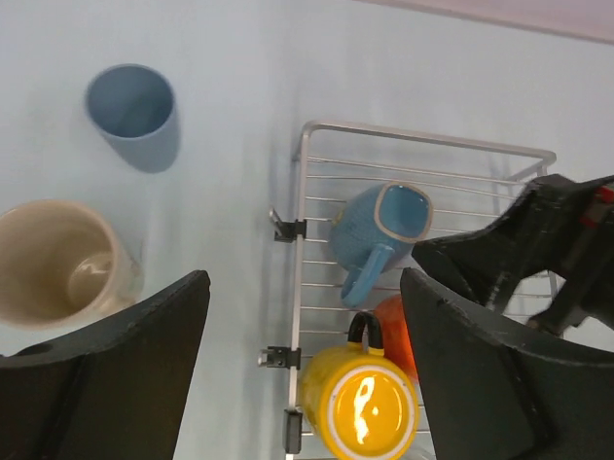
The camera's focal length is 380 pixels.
How far is the smooth blue cup @ (133, 114) away from the beige cup @ (56, 262)? Use millimetres. Roughly is fine. Say it as you would aloud. Answer: One hundred sixty-three millimetres.
Nearer to camera: the smooth blue cup @ (133, 114), or the beige cup @ (56, 262)? Answer: The beige cup.
Quick one: depth of the spot at pixel (206, 216)? Use millimetres. Roughly is fine. Say it as you would aloud. Answer: Four hundred twenty-eight millimetres.
Of the spot at pixel (86, 81) and the spot at pixel (483, 404), which has the smaller depth? Answer: The spot at pixel (483, 404).
Let me know the depth of the spot at pixel (249, 72). Use millimetres. Roughly is fine. Say it as you would aloud. Answer: Four hundred eighty-eight millimetres.
From this vantage point, how far off is the spot at pixel (218, 42)? Use millimetres. Roughly is fine. Say it as you would aloud. Answer: Four hundred ninety-one millimetres.
